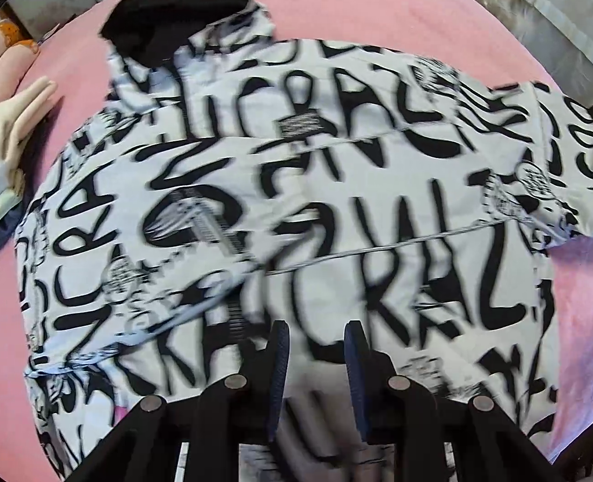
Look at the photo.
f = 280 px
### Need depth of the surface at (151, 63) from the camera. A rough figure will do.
293 millimetres

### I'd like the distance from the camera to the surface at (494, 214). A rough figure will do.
207 millimetres

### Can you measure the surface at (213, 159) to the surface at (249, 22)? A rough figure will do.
263 millimetres

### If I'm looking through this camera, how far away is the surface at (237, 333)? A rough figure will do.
211 millimetres

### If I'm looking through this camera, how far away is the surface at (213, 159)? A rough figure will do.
265 millimetres

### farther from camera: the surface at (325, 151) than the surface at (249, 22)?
no

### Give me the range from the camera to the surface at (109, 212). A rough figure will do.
258 millimetres

